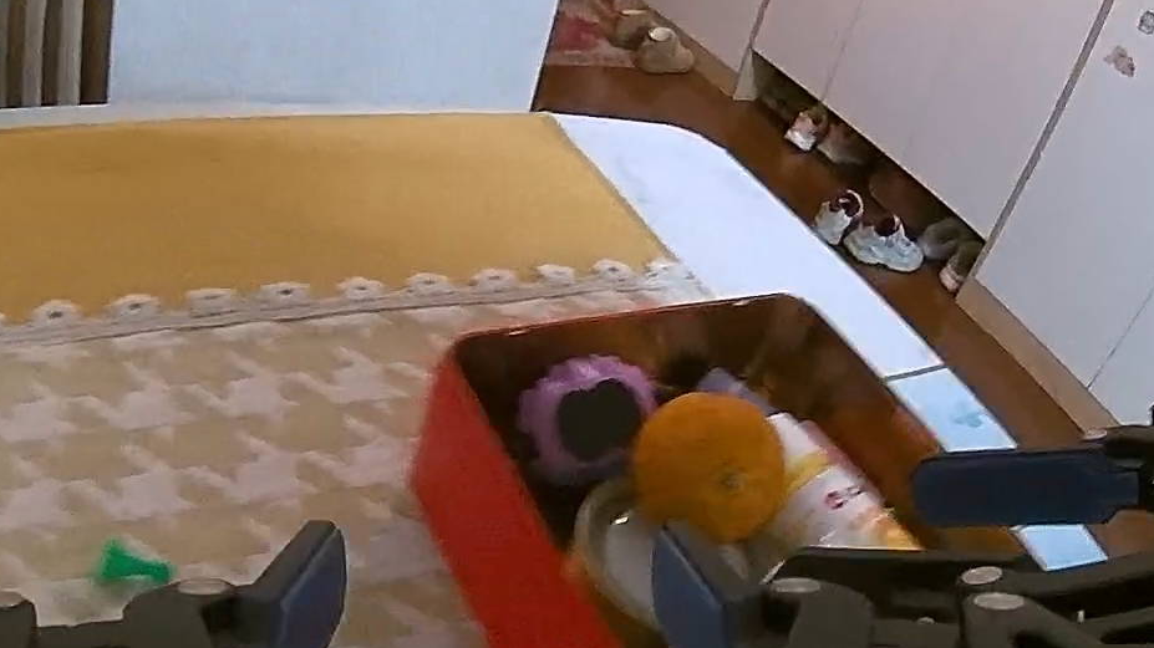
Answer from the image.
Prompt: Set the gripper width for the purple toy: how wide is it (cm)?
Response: About 4.8 cm.

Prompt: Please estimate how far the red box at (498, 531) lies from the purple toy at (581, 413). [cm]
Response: About 6.0 cm.

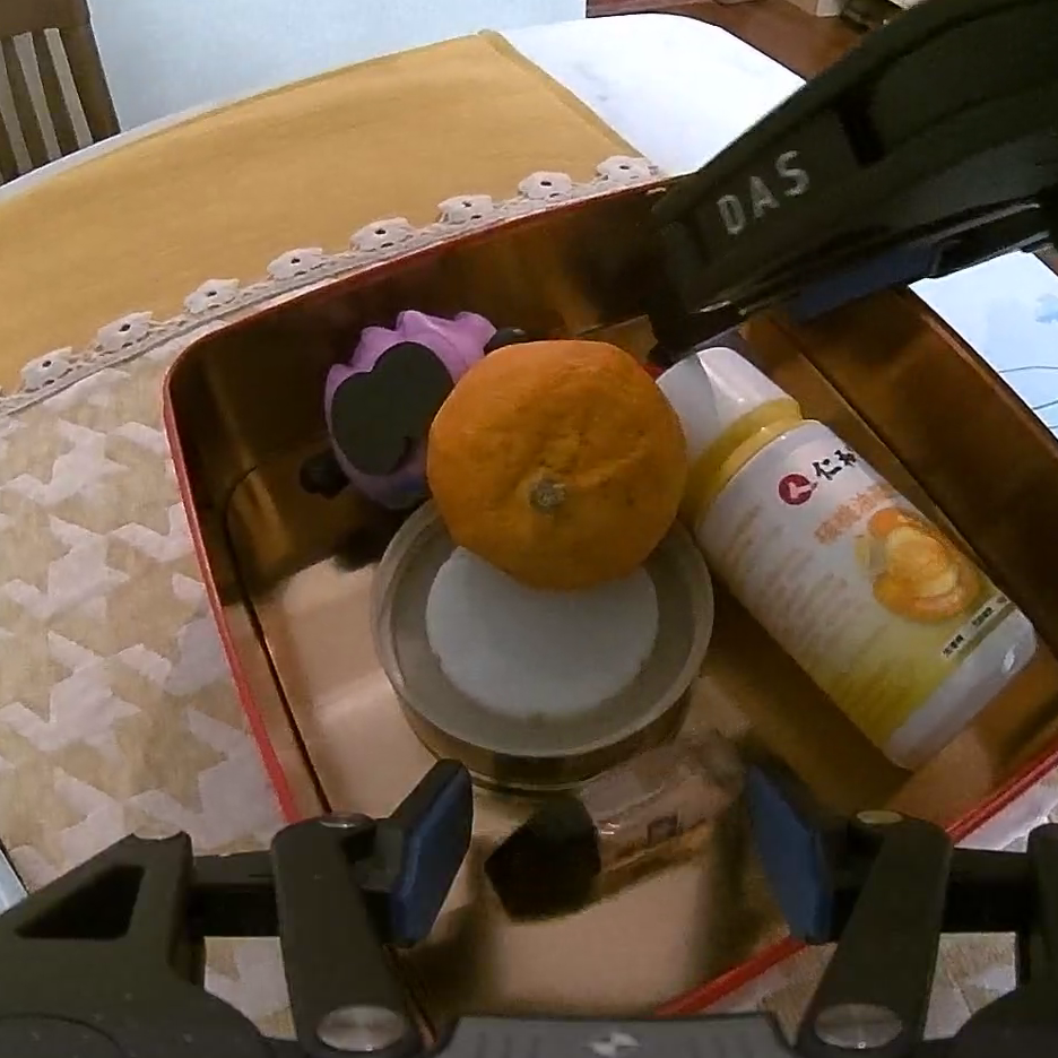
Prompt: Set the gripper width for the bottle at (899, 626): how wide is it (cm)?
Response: About 4.2 cm.

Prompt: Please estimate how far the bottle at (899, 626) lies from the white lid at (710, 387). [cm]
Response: About 7.2 cm.

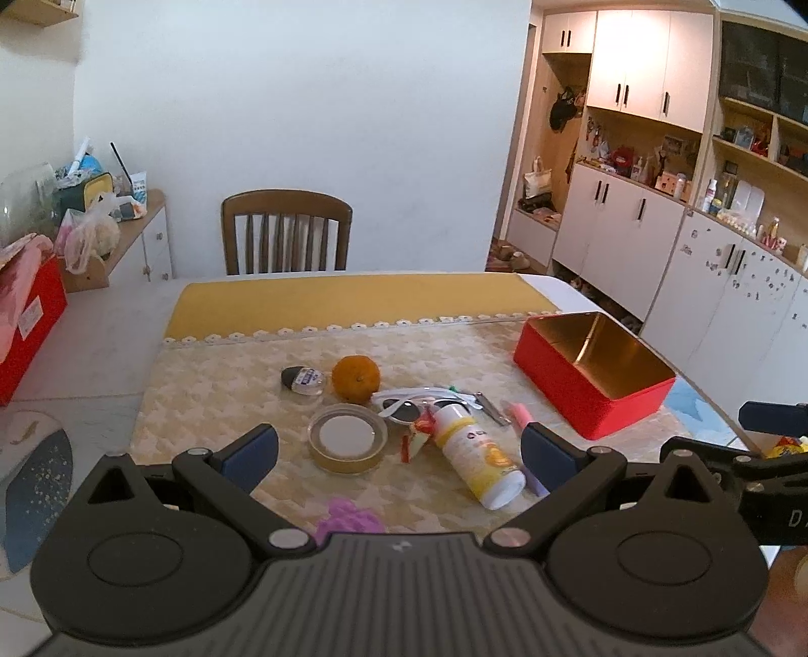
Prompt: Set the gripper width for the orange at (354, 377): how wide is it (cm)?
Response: About 5.0 cm.

